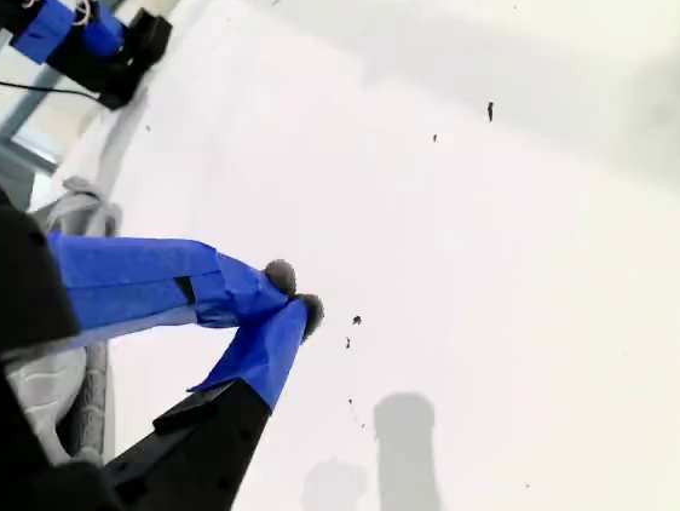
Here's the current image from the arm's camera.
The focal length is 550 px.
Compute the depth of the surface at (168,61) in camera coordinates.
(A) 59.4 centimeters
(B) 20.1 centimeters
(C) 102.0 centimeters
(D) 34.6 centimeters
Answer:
A
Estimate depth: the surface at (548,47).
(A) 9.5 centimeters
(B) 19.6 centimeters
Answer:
B
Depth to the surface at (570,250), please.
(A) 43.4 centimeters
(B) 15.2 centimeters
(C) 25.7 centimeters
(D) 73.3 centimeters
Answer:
B
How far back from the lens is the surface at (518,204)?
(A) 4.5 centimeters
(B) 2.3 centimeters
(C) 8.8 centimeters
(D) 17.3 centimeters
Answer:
D
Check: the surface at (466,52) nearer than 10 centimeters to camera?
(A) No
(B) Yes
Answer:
A
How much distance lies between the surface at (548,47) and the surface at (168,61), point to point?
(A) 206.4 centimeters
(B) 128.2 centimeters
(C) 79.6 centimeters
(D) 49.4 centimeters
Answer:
D
